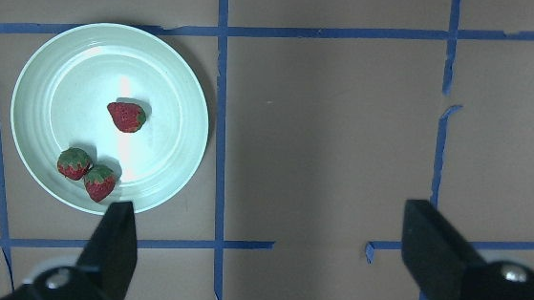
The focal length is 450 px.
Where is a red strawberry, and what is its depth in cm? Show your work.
Pixel: (127, 115)
Opposite edges: (112, 117), (145, 117)
Span in pixels = 145 - 112 = 33 px
Physical span ≈ 3.3 cm
Distance from the camera = focal length * physical span / span in pixels = 450 * 3.3 / 33 = 45.0 cm
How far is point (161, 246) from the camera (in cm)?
50.2
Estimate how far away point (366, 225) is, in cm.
50.2
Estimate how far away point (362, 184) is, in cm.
49.2
